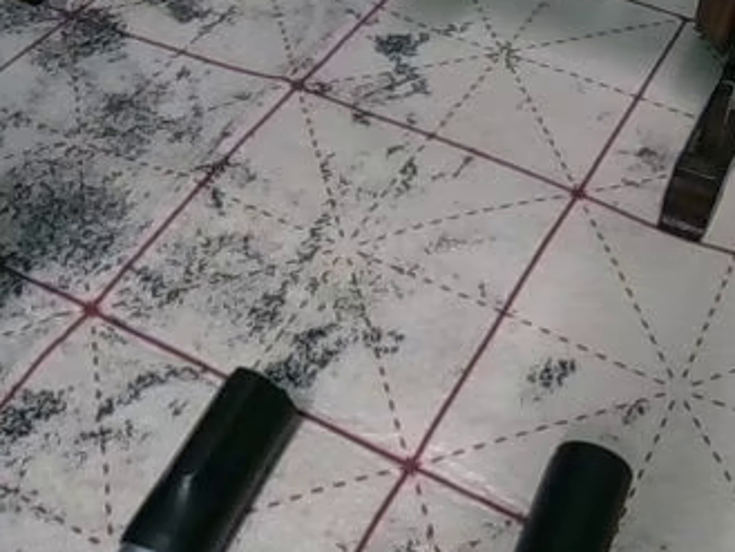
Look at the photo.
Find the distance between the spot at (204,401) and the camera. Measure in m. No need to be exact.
~0.23 m.
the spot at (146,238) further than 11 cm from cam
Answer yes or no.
Yes.
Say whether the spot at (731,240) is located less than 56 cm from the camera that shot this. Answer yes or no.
Yes.
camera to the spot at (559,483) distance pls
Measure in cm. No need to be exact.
~19 cm.
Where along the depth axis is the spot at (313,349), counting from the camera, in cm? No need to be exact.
~23 cm.
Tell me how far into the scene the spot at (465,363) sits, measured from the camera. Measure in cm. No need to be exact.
~22 cm.
